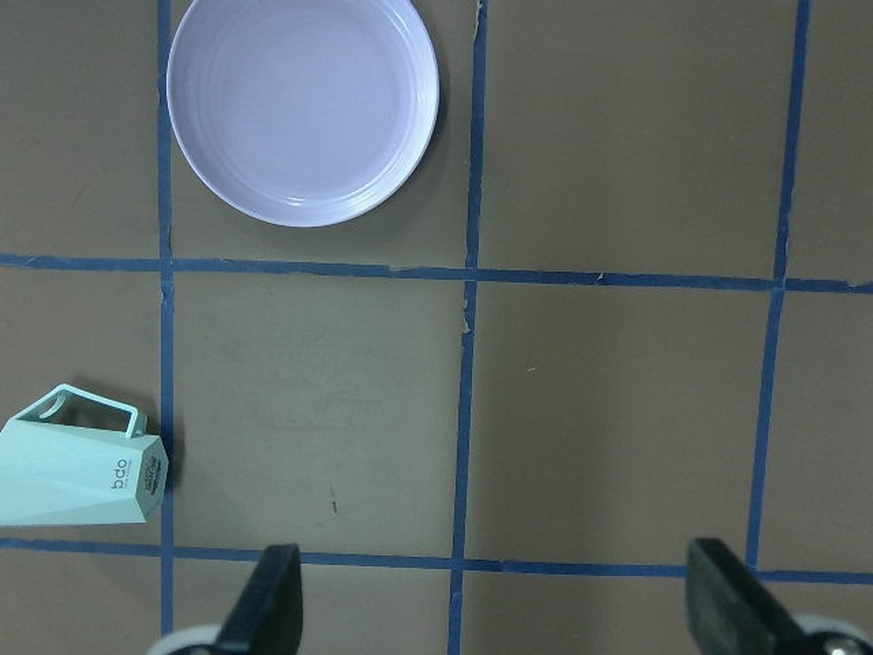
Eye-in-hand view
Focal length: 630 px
(1) Robot, is the plate near (302, 109) under 600 mm from your finger tips?
Solution: Yes.
(2) Robot, is the cup near (75, 478) under 600 mm from your finger tips?
Solution: Yes.
